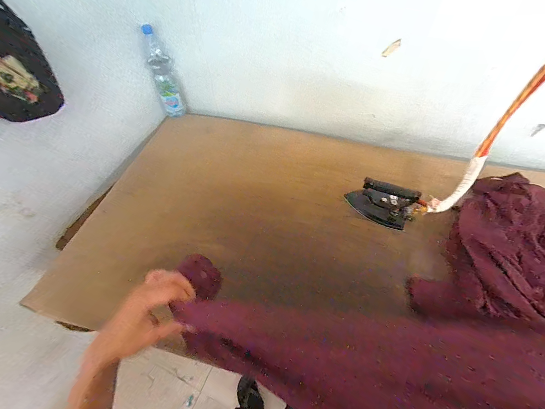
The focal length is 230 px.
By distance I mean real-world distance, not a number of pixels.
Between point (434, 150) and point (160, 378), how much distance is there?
5.265 feet

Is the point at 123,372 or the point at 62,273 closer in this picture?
the point at 62,273

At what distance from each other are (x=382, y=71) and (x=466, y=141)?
396 mm

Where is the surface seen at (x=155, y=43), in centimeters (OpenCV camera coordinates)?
(-41.2, -56.4, 80.4)

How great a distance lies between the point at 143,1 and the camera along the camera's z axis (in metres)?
0.705

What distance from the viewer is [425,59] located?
0.784 meters

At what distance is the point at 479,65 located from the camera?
73.0 centimetres

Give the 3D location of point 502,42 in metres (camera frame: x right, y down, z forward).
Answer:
(0.680, -0.479, 0.678)

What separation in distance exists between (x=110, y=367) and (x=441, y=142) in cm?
112.6

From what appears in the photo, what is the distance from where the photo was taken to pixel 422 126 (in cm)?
88.9

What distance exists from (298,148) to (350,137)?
0.744 ft

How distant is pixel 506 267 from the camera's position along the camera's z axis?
1.884ft

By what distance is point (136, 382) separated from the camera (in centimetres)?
108.9

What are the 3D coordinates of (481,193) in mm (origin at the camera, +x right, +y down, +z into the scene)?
(631, -34, 691)

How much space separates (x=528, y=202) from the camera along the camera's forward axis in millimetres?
641

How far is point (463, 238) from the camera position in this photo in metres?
0.648

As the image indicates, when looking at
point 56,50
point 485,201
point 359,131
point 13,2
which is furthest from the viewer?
point 359,131

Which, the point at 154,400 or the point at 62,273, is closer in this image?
the point at 62,273

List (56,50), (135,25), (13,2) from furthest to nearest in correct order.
1. (135,25)
2. (56,50)
3. (13,2)

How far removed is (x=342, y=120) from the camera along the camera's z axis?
96.7 centimetres

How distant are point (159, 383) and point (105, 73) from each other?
1.334m

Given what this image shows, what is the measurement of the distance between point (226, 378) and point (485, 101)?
1.574 meters

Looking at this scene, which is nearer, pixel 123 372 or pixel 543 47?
pixel 543 47
